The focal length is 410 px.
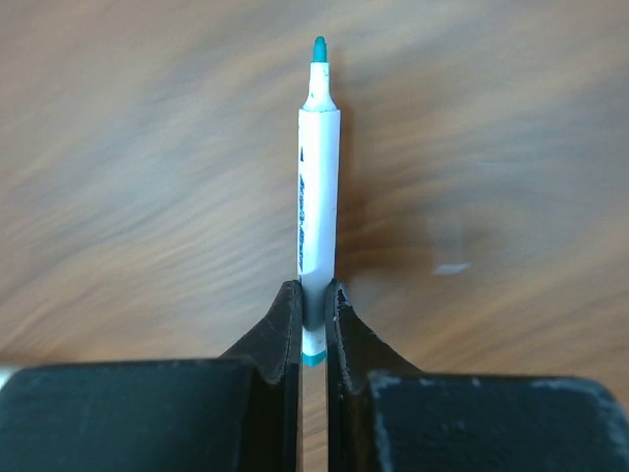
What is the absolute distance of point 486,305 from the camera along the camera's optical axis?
159mm

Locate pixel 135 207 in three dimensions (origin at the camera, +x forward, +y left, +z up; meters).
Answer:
(0.177, 0.078, 0.013)

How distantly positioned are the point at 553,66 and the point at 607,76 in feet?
0.055

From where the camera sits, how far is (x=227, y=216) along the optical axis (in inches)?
6.67

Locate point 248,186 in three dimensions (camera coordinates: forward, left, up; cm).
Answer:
(16.3, 2.6, 2.0)

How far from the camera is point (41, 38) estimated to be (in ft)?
0.522

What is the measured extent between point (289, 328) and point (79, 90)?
0.136 m

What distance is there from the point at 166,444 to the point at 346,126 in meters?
0.131

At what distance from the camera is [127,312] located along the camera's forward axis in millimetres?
200

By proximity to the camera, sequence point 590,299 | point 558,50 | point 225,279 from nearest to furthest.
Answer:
point 558,50
point 590,299
point 225,279

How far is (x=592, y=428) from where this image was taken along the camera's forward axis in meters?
0.030

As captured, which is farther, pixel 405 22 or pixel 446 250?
pixel 446 250

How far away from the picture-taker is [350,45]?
137mm

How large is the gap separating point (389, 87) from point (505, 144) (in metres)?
0.044

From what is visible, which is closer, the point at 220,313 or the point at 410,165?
the point at 410,165

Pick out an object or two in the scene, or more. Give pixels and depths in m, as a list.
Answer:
- teal-tipped pen (318, 184): 0.125 m

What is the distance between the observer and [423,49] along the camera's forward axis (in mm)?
133

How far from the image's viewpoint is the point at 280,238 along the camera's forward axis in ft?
0.551
